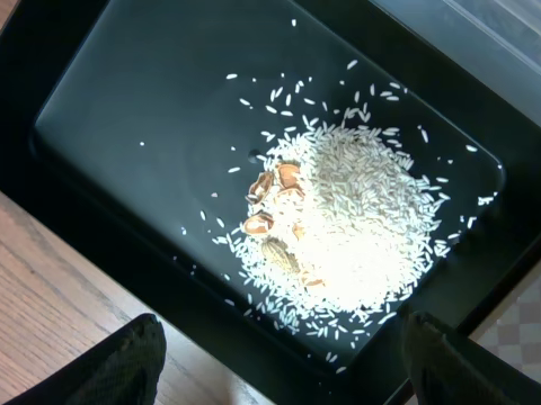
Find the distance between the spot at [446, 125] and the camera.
Somewhere near 0.202 metres.
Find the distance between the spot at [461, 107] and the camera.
Somewhere near 0.186 metres.
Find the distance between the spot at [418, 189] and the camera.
Somewhere near 0.206 metres.
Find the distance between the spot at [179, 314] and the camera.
Somewhere near 0.199 metres.
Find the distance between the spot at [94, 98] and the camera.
Somewhere near 0.225 metres.
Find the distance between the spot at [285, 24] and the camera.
Somewhere near 0.206 metres.
